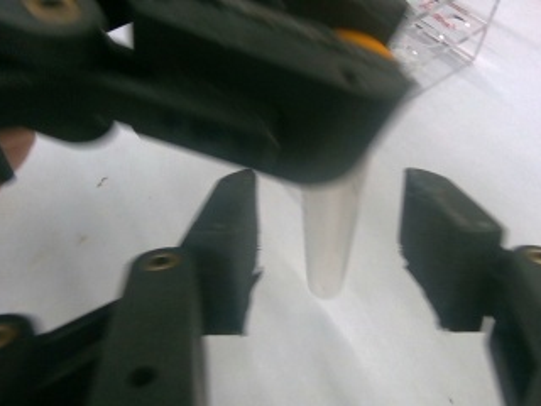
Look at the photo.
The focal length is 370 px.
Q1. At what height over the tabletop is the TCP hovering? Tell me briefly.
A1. To bring its tips level with the tabletop, the hand must descend 88 mm.

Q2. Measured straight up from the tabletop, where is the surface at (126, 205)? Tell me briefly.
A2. The surface at (126, 205) is 0 mm above the tabletop.

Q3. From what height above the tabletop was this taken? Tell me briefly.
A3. The camera is 188 mm above the tabletop.

